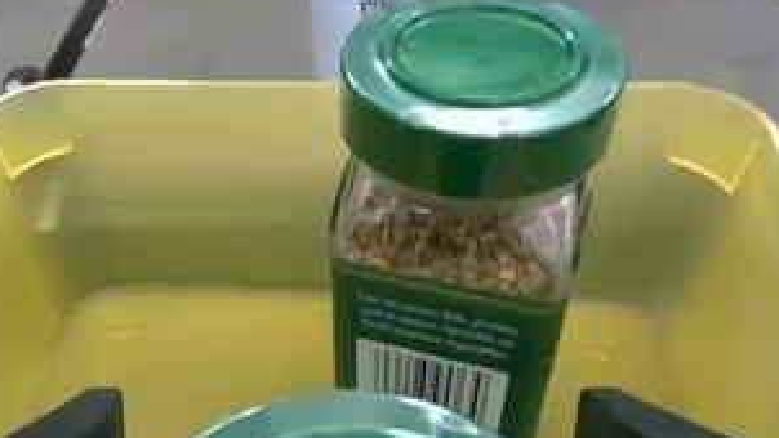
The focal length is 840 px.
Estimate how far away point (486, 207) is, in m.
0.131
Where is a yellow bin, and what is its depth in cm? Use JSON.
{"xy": [107, 258], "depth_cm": 24.4}
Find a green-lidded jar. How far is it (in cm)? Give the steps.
Pixel: (481, 73)
Endpoints: (343, 176), (578, 236)
Size in the image = √((578 − 343)² + (236 − 176)²) = 243 px
True size ≈ 4.0 cm
Distance = focal length × true size / size in the image = 840 × 4.0 / 243 = 13.8 cm
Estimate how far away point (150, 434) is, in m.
0.215
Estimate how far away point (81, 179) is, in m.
0.227
